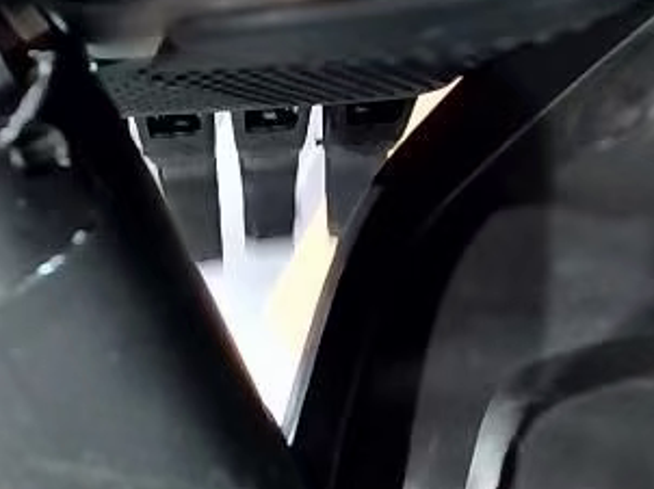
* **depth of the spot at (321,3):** 0.063 metres
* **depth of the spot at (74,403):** 0.060 metres
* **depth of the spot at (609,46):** 0.145 metres
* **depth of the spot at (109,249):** 0.060 metres
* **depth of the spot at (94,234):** 0.059 metres
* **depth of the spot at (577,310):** 0.147 metres
